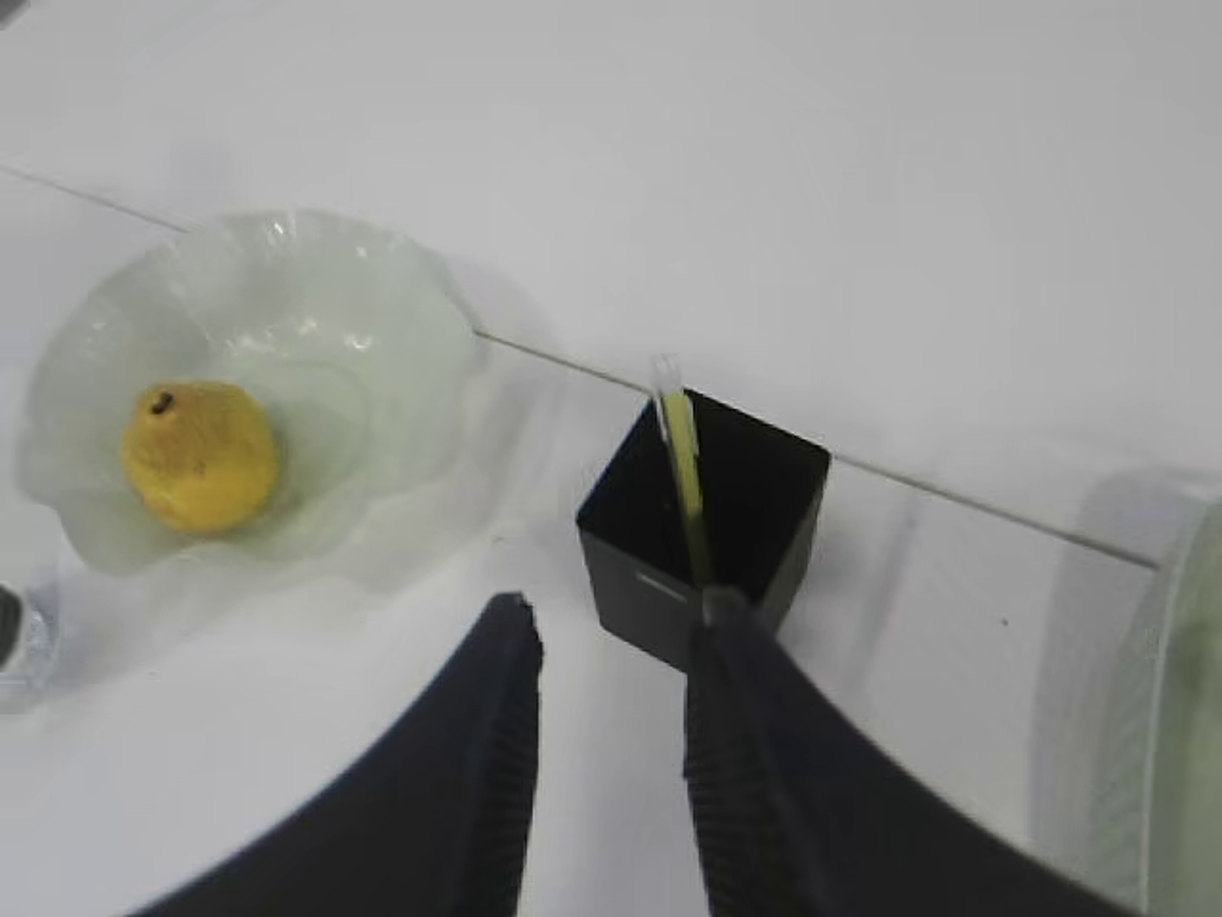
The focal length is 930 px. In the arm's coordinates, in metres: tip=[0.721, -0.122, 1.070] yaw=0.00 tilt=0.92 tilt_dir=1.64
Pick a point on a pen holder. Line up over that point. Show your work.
Pen holder: pixel (718, 545)
Going straight down, the gripper lands at: (658, 828)
Error right in the image: about 0.032 m
Error up in the image: about 0.118 m
Image right, in the arm's axes = (cos(yaw), sin(yaw)) = (cos(0.00), sin(0.00)) = (1.000, 0.000)
Image up, in the arm's axes = (-sin(yaw), cos(yaw)) = (0.000, 1.000)
Move = error right * image right + error up * image up = 0.032 * (1.000, 0.000) + 0.118 * (0.000, 1.000) = (0.032, 0.118) m
Target = tip + move = (0.721, -0.122) + (0.032, 0.118) = (0.753, -0.004) m
Distance to move = sqrt(0.032^2 + 0.118^2) = 0.122 m
Lined up before moving (within 0.02 m)? 0.122 >= 0.02, so no
